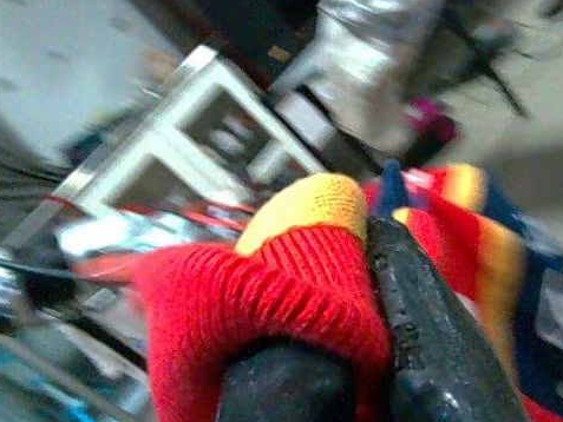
When the spot at (208, 172) and the spot at (335, 248) are compared by distance to the camera, the closer is the spot at (335, 248).
The distance from the spot at (208, 172) to the spot at (159, 307) is 1.029m.
From the spot at (158, 312) to the spot at (335, 248) it is 0.026m.
